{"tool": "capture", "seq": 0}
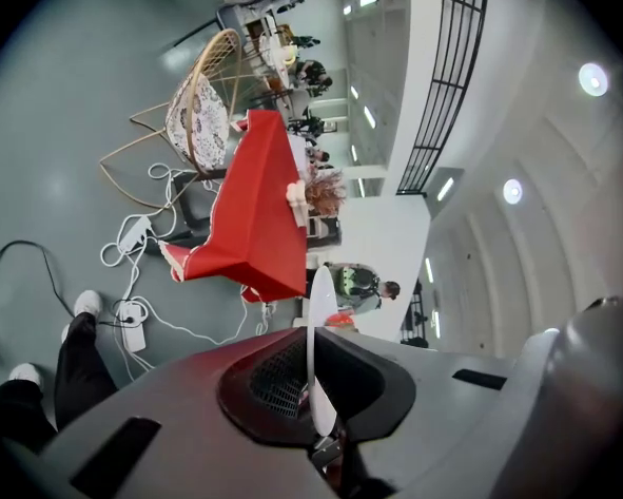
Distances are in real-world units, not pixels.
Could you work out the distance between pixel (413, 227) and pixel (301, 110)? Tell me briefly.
About 11.6 ft apart.
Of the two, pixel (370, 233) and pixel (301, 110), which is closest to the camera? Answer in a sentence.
Pixel (301, 110) is closer to the camera.
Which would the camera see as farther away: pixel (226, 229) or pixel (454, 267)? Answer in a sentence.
Pixel (454, 267), it's more distant.
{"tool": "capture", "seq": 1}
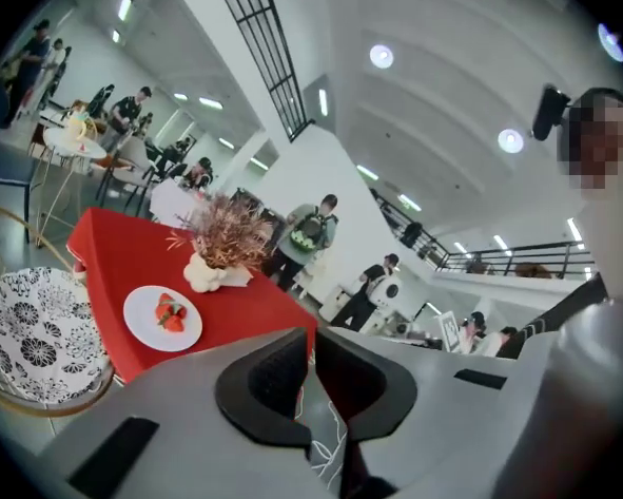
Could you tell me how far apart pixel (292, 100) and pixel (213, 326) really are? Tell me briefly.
About 14.7 ft, straight-line.
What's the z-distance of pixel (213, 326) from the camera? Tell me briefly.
About 1.0 ft from the camera.
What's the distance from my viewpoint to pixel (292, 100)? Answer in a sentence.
The depth is 9.6 ft.
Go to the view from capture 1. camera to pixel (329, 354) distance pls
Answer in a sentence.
The camera is 0.3 ft from pixel (329, 354).
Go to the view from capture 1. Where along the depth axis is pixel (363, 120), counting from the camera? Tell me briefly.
Estimated at 12.2 ft.
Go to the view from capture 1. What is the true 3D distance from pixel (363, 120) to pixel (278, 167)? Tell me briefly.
Close to 9.3 ft.
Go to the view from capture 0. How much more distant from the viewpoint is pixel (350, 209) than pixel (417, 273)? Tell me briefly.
Around 2.1 ft, I think.
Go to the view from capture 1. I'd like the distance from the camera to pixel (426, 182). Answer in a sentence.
Pixel (426, 182) sits about 13.3 ft away.
